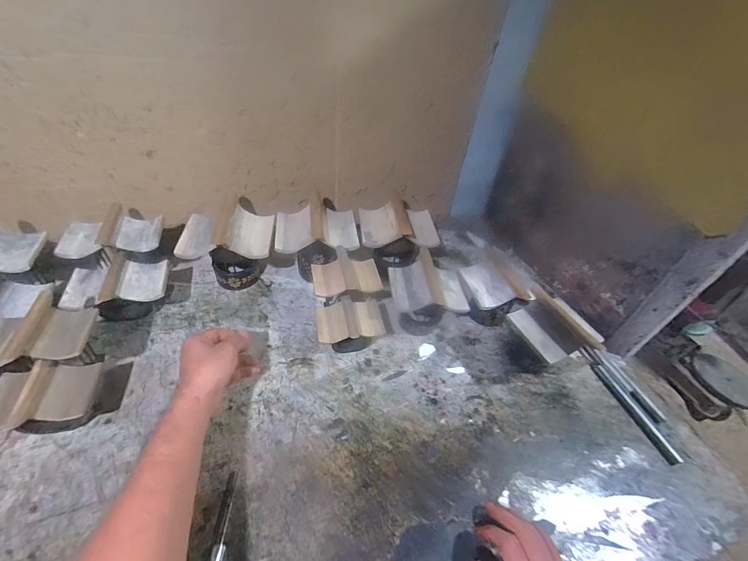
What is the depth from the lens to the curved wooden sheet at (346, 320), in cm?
53.9
